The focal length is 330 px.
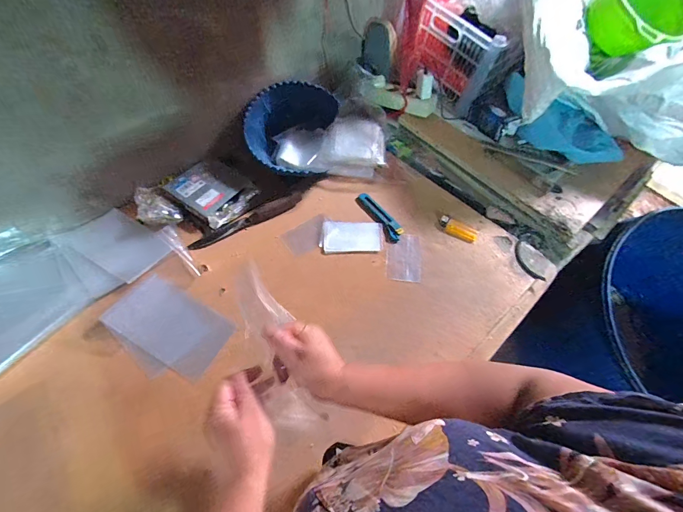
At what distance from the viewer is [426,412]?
324 mm

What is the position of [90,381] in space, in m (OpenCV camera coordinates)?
(-0.401, 0.201, 0.525)

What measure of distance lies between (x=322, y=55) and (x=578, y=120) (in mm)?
655

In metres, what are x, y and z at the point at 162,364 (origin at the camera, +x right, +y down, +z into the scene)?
(-0.298, 0.180, 0.546)

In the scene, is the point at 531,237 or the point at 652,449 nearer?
the point at 652,449

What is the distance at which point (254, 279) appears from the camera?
637 millimetres

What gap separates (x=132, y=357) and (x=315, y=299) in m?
0.321

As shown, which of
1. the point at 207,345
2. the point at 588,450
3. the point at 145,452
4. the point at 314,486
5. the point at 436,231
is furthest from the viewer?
the point at 436,231

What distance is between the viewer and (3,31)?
0.434 m

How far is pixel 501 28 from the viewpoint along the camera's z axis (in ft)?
2.516

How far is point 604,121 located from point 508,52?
29.4cm

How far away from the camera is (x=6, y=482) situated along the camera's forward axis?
451 millimetres

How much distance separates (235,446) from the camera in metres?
0.334

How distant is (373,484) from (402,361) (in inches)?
12.79

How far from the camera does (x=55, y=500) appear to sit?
436mm

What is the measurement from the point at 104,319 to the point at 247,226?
0.297 metres

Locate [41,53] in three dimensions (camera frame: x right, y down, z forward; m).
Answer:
(-0.437, -0.296, 0.479)

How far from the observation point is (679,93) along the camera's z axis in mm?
715

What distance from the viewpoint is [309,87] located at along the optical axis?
0.763 meters

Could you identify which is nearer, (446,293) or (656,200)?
(446,293)

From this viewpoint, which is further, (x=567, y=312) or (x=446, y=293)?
(x=567, y=312)

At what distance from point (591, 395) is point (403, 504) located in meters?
0.169

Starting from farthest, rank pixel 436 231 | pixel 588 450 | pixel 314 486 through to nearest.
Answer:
pixel 436 231 → pixel 314 486 → pixel 588 450
